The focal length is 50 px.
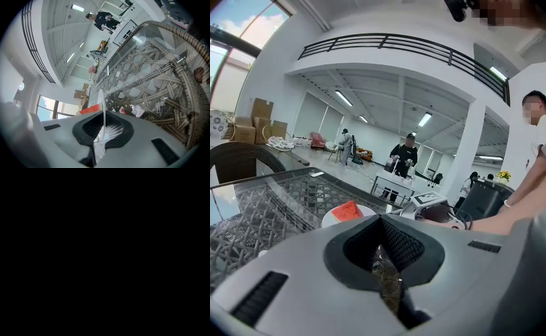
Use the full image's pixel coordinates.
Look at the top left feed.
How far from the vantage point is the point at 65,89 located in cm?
309.9

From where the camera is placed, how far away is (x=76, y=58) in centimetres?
442.6

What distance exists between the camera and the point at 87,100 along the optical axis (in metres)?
2.98

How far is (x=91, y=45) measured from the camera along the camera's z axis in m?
4.31

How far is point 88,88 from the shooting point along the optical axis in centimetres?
170.3

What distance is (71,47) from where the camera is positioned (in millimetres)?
2597

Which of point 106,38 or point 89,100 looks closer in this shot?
point 89,100

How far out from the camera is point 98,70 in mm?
4148

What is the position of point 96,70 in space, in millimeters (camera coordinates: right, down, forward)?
(-903, -1500, 4772)

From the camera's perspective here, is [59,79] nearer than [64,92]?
Yes

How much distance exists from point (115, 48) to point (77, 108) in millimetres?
4582

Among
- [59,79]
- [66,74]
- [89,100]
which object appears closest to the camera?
[89,100]

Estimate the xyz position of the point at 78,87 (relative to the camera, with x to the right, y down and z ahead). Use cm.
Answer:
(-207.1, 15.7, 367.2)

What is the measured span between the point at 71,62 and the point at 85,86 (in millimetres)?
2738

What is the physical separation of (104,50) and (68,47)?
8.662 feet

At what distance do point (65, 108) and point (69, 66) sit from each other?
11.485 feet

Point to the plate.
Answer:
(100, 101)

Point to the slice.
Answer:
[89, 109]

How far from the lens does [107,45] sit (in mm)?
3711
